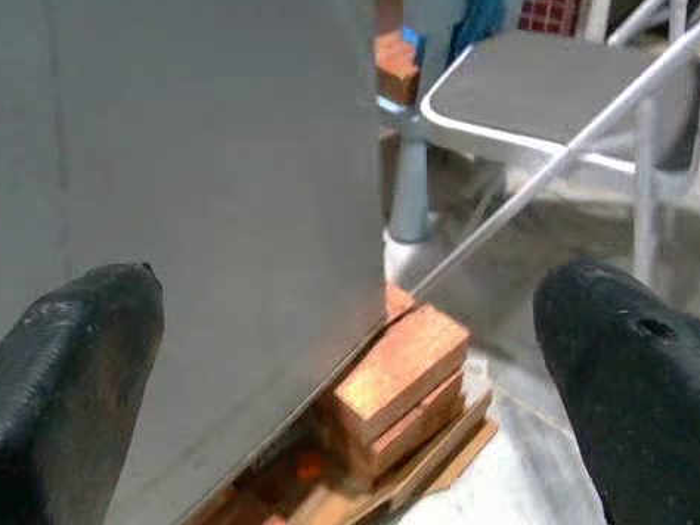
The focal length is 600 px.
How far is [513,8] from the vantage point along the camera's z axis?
3.479ft

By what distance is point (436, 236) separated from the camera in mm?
1269

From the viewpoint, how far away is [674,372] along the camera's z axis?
0.07 m

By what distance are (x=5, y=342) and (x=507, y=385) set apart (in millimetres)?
986

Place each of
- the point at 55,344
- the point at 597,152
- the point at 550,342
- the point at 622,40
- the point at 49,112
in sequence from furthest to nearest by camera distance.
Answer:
1. the point at 622,40
2. the point at 597,152
3. the point at 49,112
4. the point at 550,342
5. the point at 55,344

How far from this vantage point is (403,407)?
78.8 cm

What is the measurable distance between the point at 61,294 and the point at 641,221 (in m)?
0.83

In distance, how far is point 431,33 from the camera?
1.00m

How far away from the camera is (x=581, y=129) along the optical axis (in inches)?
31.34

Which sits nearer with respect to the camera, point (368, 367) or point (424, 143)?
point (368, 367)

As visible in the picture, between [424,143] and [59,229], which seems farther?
[424,143]

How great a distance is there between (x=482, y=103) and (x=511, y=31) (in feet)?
0.81

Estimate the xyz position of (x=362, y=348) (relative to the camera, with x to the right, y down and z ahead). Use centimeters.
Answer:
(1.6, 11.8, 81.9)

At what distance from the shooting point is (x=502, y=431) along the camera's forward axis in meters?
0.93

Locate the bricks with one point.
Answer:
[405,376]

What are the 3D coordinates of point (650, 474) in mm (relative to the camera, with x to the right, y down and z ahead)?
(36, 26, 74)

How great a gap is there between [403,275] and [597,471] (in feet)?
3.65

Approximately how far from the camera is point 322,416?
827 mm
